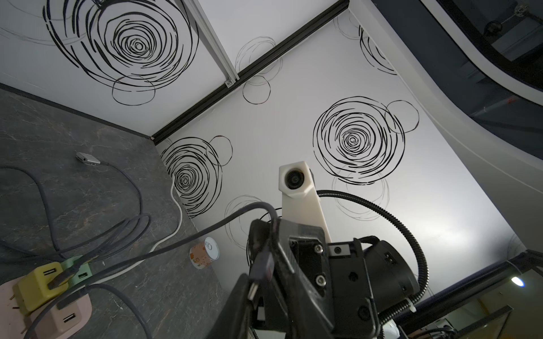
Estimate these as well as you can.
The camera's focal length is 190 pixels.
### left or right to line up w/ the plug located at (78, 279)?
Left

### how far forward along the gripper's pointing direction is the plug located at (78, 279) relative to the finger tips
11.4 centimeters

